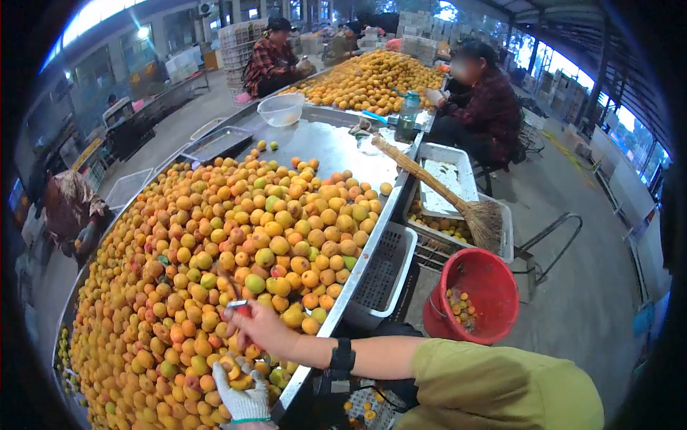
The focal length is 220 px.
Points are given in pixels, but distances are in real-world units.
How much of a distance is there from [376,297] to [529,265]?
1011 millimetres

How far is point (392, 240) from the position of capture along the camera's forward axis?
0.847m

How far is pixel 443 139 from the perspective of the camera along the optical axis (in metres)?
1.082

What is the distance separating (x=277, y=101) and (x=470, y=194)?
1.105 m

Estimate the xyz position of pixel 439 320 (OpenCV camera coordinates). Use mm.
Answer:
(325, 343, 629)

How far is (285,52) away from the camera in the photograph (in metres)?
1.514

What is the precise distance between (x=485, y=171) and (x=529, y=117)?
3.122 ft

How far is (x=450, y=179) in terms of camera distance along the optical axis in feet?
3.131

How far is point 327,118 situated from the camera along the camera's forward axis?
106.7 centimetres

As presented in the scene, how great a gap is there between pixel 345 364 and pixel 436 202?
0.784 metres

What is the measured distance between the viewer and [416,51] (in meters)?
2.260

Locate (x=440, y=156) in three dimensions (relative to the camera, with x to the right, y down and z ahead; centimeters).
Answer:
(48.4, -30.3, 97.8)

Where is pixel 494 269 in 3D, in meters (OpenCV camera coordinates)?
(0.574, 0.191, 0.671)

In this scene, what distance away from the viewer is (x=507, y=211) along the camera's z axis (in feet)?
2.735

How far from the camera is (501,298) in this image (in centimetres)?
64.3

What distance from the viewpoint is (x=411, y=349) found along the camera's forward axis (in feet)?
0.921

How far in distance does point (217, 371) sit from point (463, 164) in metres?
1.157
